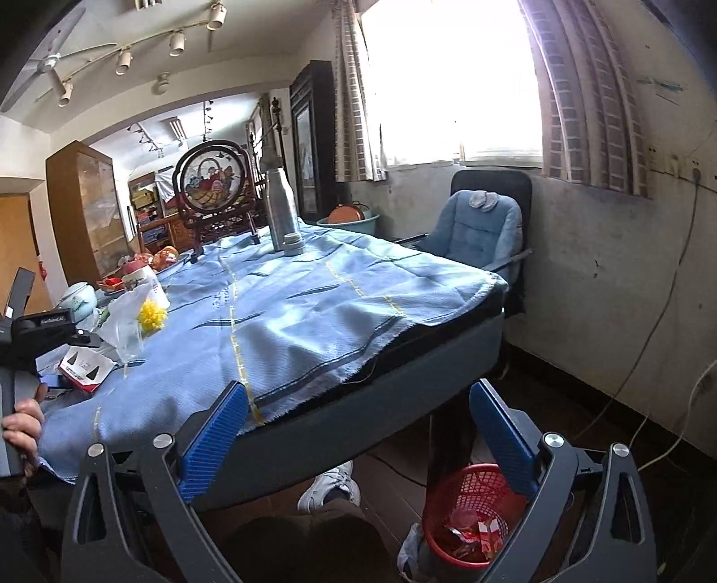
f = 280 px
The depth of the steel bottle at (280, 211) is 584 mm.
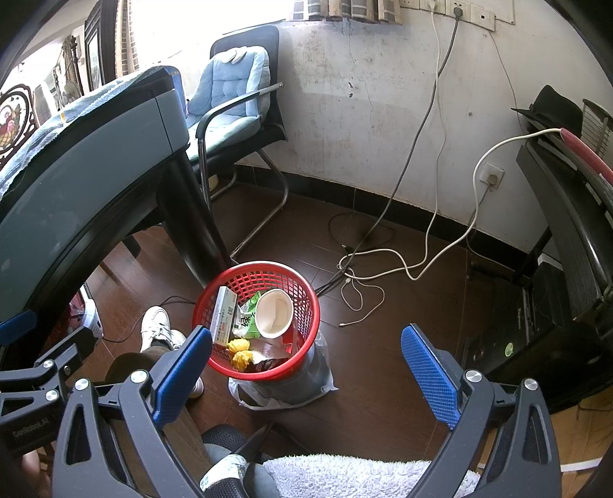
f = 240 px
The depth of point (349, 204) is 1109 mm.
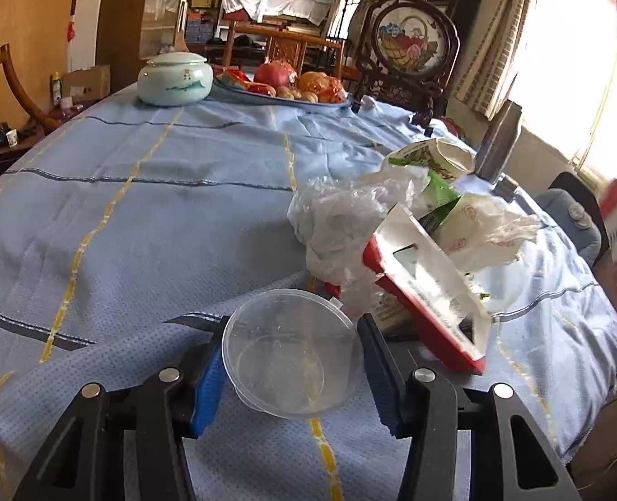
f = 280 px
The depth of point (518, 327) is 185 mm.
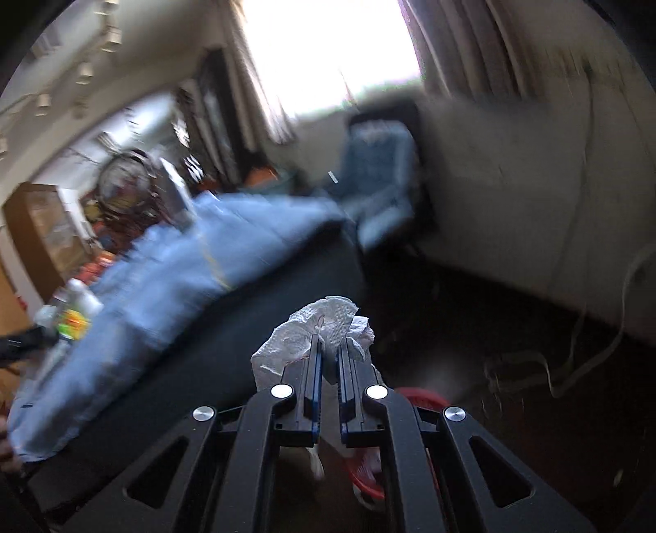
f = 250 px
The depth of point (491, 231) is 827 mm.
